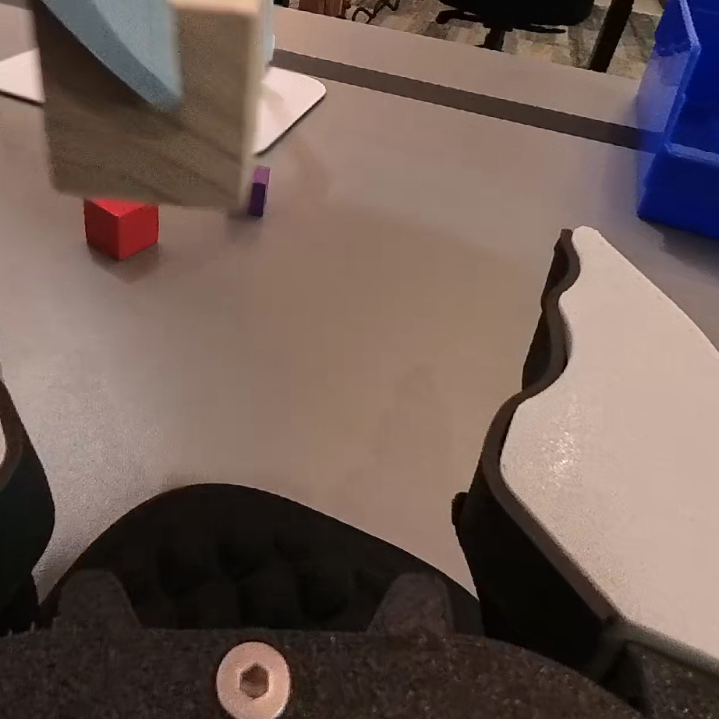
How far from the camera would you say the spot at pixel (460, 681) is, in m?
0.057 m
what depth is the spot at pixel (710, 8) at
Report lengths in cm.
53.1 cm
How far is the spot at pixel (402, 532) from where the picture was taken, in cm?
21.4 cm
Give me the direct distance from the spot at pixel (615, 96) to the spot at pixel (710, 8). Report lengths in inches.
3.7 in
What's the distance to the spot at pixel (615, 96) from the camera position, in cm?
57.6 cm
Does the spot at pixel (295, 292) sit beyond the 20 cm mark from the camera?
Yes
